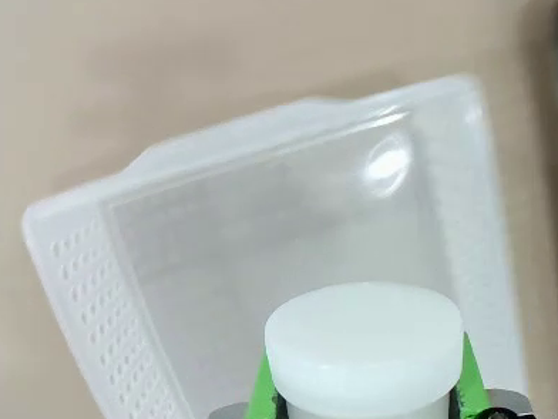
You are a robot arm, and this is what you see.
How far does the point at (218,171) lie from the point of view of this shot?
about 28.9 cm

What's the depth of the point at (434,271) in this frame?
about 29.7 cm

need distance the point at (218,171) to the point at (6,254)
about 15.2 cm

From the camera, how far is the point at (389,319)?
about 12.5 cm

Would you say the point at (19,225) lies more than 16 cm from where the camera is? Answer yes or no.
yes

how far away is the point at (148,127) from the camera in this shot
about 28.6 cm

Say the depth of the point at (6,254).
about 30.4 cm

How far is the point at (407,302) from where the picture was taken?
about 13.1 cm

